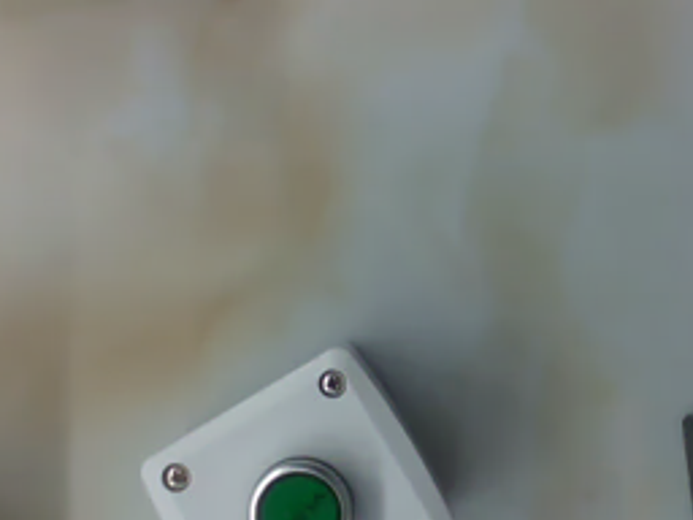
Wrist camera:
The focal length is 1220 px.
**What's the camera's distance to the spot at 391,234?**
42.3cm.

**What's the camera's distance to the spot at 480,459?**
41.8cm.

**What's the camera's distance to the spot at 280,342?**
42.1cm.

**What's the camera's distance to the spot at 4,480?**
42.1cm.

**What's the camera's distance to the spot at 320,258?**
42.3cm.

